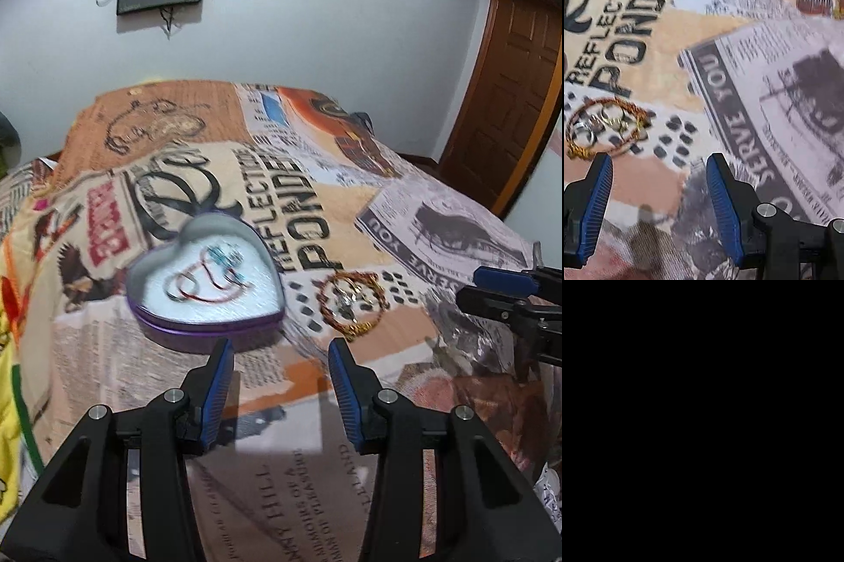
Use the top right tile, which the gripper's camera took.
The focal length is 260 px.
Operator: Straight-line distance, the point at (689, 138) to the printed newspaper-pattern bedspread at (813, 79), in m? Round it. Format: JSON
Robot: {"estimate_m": 0.12}
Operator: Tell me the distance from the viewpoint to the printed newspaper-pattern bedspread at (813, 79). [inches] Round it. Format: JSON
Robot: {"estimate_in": 8}
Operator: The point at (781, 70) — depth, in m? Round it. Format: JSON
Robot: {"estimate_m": 0.22}
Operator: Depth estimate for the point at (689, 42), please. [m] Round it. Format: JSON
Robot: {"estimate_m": 0.23}
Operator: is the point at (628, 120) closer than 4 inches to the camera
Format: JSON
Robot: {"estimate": false}
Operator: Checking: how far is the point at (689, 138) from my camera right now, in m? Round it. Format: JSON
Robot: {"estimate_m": 0.20}
